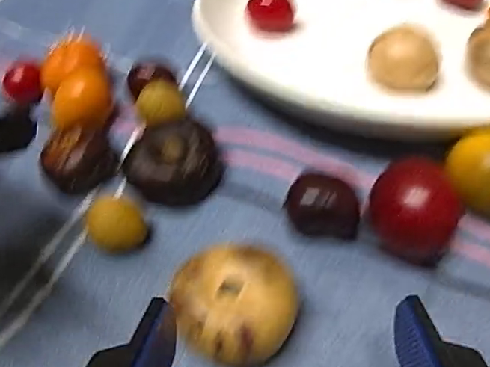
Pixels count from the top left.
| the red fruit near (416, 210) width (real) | 36 millimeters. |
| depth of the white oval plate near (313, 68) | 268 millimeters. |
